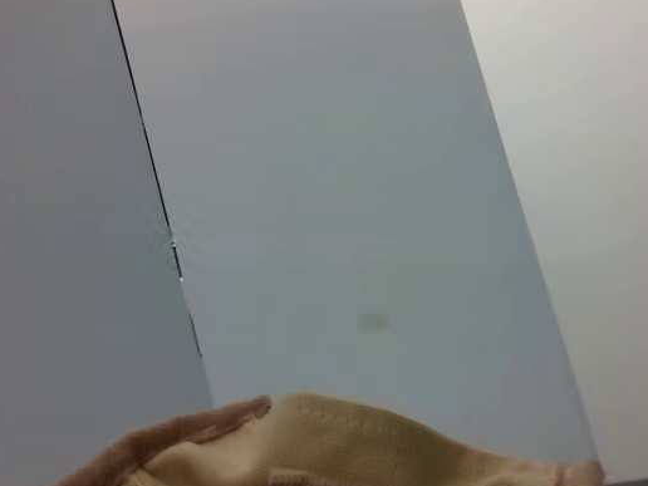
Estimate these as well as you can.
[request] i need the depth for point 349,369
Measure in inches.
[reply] 32.1in.
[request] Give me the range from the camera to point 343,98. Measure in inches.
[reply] 34.2in.
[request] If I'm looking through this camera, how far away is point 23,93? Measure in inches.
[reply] 26.4in.
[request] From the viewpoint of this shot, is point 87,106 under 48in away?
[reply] Yes.
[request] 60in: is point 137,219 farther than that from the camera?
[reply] No.
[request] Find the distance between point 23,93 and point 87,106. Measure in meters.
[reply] 0.071m.
